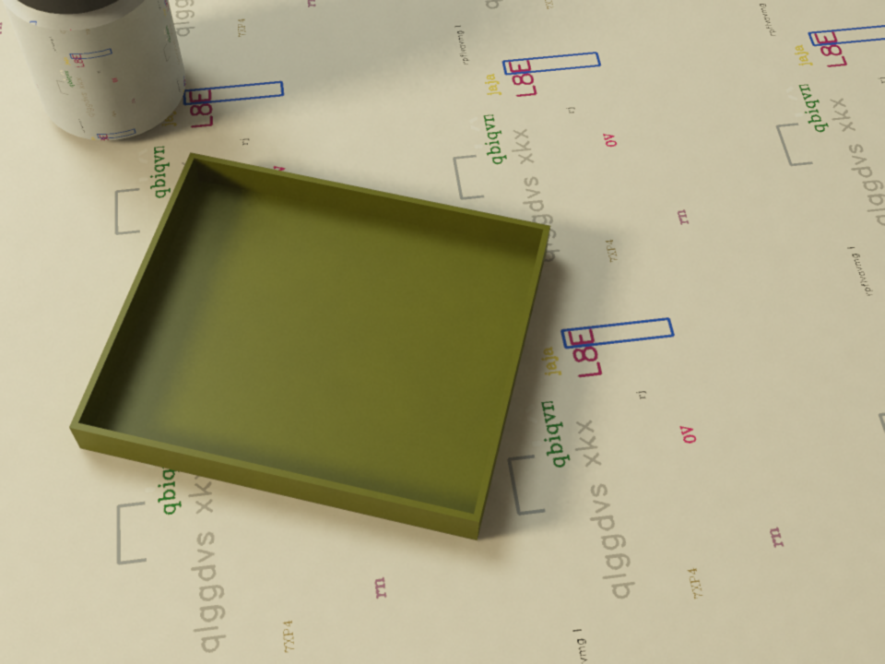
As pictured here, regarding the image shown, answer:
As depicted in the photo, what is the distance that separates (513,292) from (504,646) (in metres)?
0.168

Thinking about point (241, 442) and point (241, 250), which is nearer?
point (241, 442)

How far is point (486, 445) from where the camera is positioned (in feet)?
1.798

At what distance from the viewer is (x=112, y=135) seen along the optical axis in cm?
62.5

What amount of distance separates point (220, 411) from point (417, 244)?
0.410ft

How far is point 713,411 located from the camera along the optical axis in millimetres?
562

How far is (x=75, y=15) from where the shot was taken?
56.1 cm

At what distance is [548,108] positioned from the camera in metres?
0.652

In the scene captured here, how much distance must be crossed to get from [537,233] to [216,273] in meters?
0.153

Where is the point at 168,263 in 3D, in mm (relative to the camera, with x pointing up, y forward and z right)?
(33, 595, -130)

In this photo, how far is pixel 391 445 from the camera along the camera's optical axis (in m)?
0.547

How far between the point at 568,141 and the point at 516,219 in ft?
0.242

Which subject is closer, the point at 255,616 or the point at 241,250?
the point at 255,616

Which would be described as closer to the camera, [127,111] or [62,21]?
[62,21]

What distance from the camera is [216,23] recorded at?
26.73 inches

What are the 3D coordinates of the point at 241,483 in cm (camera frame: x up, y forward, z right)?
(-6.5, 53.7, -8.6)

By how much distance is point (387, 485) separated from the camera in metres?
0.538
